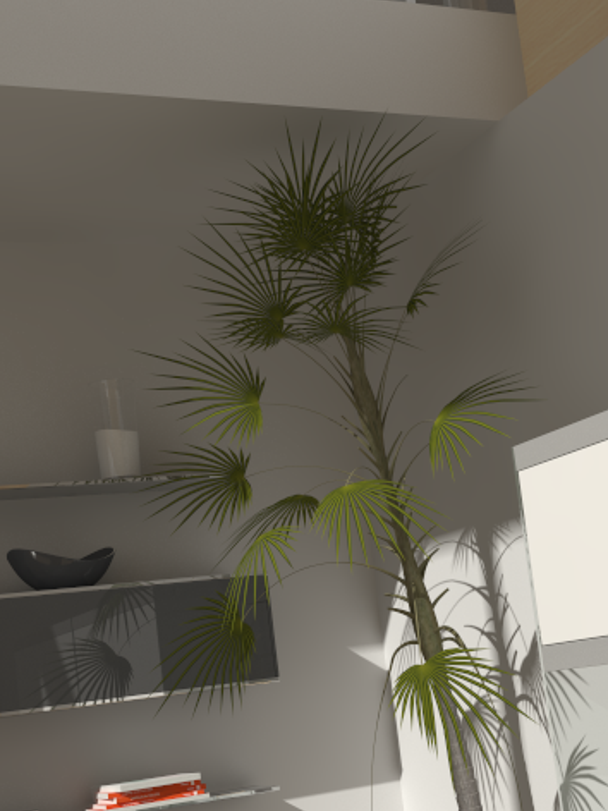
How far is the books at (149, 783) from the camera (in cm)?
418.8
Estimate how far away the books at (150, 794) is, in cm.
419.9
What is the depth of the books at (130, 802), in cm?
419.1
